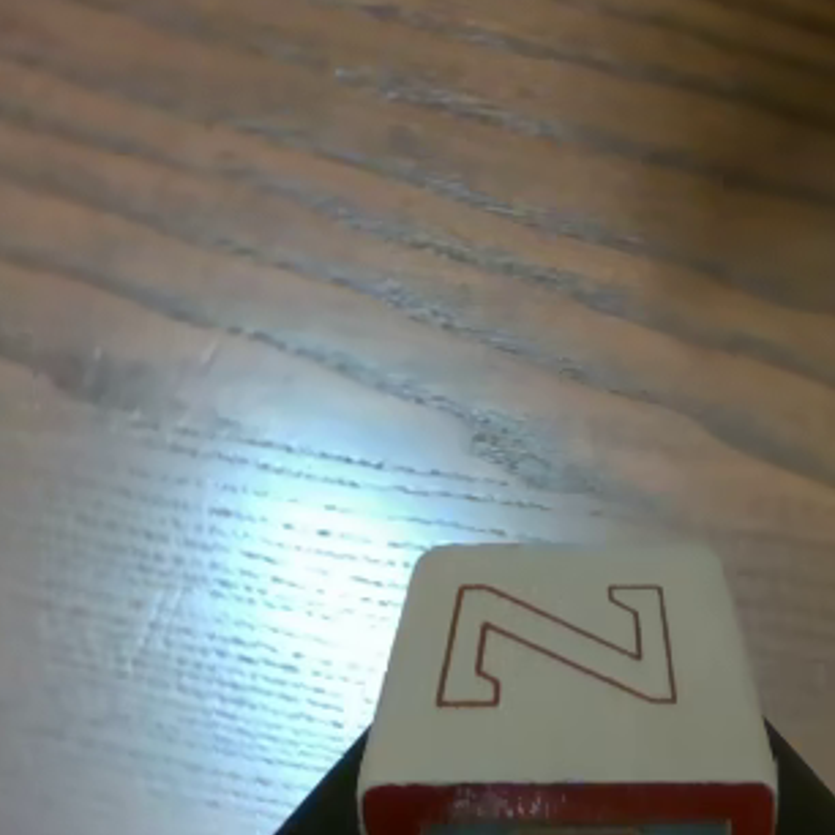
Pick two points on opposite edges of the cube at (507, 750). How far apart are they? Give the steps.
Actual size ≈ 3.0 cm
Endpoints: (367, 750), (768, 750)
Apparent size = 768 - 367 = 401 px
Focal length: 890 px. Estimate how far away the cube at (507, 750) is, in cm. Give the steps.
Depth = focal length * actual size / apparent size = 890 * 3.0 / 401 = 6.7 cm
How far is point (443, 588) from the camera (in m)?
0.082
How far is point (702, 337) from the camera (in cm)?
15.9
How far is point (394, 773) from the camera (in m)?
0.064
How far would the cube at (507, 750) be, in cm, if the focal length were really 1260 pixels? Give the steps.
Depth = focal length * actual size / apparent size = 1260 * 3.0 / 401 = 9.4 cm
